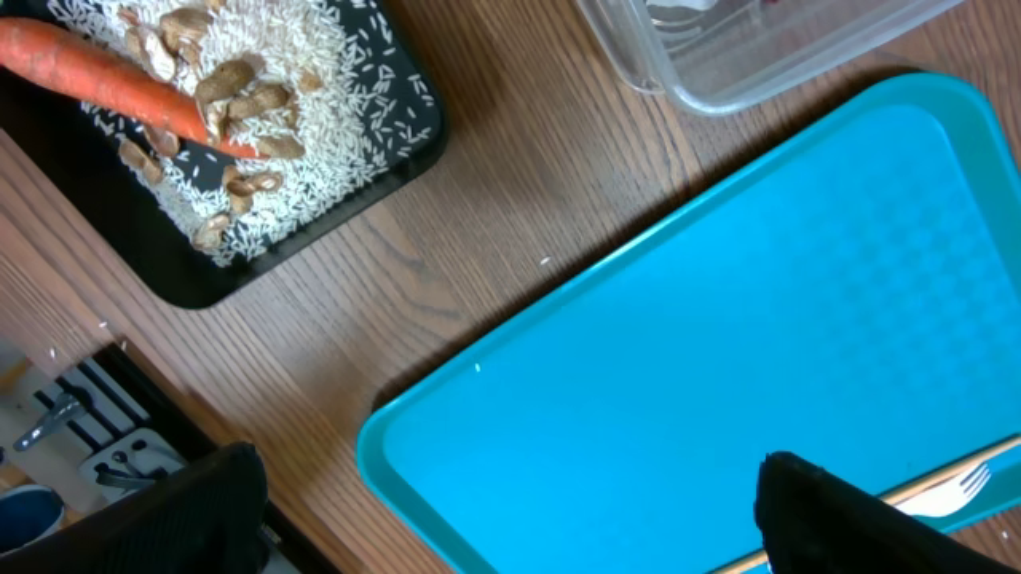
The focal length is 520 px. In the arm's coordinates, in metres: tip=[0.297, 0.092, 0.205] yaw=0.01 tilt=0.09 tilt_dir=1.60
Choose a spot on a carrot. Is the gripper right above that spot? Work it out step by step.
Carrot: pixel (43, 53)
Where the gripper would land: (512, 214)
Offset right in the picture ~ -0.224 m
Offset up in the picture ~ 0.082 m
Picture right, in the arm's axes = (cos(yaw), sin(yaw)) = (cos(0.01), sin(0.01)) = (1.000, 0.010)
Picture up, in the arm's axes = (-sin(yaw), cos(yaw)) = (-0.010, 1.000)
Move = offset right * picture right + offset up * picture up = -0.224 * (1.000, 0.010) + 0.082 * (-0.010, 1.000) = (-0.225, 0.080) m
Goal = tip + move = (0.297, 0.092) + (-0.225, 0.080) = (0.072, 0.172) m
Distance to move = sqrt((-0.225)**2 + 0.080**2) = 0.239 m
Lined up (within 0.02 m)? 0.239 >= 0.02, so no
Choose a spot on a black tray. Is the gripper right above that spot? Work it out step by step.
Black tray: pixel (43, 120)
Where the gripper would land: (512, 214)
Offset right in the picture ~ -0.250 m
Offset up in the picture ~ 0.052 m
Picture right, in the arm's axes = (cos(yaw), sin(yaw)) = (cos(0.01), sin(0.01)) = (1.000, 0.010)
Picture up, in the arm's axes = (-sin(yaw), cos(yaw)) = (-0.010, 1.000)
Move = offset right * picture right + offset up * picture up = -0.250 * (1.000, 0.010) + 0.052 * (-0.010, 1.000) = (-0.251, 0.049) m
Goal = tip + move = (0.297, 0.092) + (-0.251, 0.049) = (0.046, 0.141) m
Distance to move = sqrt((-0.251)**2 + 0.049**2) = 0.256 m
Lined up (within 0.02 m)? 0.256 >= 0.02, so no
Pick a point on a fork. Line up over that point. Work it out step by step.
Fork: pixel (945, 499)
Where the gripper would land: (512, 214)
Offset right in the picture ~ 0.296 m
Offset up in the picture ~ -0.192 m
Picture right, in the arm's axes = (cos(yaw), sin(yaw)) = (cos(0.01), sin(0.01)) = (1.000, 0.010)
Picture up, in the arm's axes = (-sin(yaw), cos(yaw)) = (-0.010, 1.000)
Move = offset right * picture right + offset up * picture up = 0.296 * (1.000, 0.010) + (-0.192) * (-0.010, 1.000) = (0.298, -0.189) m
Goal = tip + move = (0.297, 0.092) + (0.298, -0.189) = (0.595, -0.097) m
Distance to move = sqrt(0.298**2 + (-0.189)**2) = 0.353 m
Lined up to begin with (within 0.02 m)? 0.353 >= 0.02, so no
